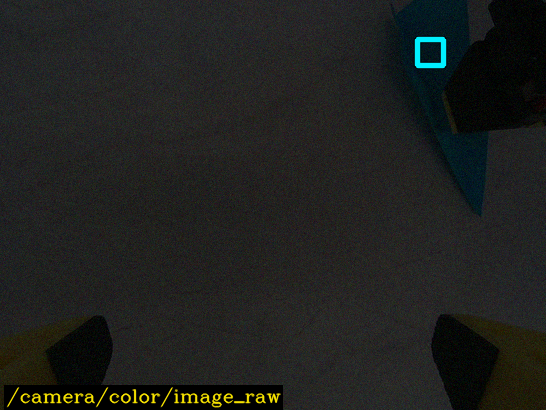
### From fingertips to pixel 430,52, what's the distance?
about 27.8cm

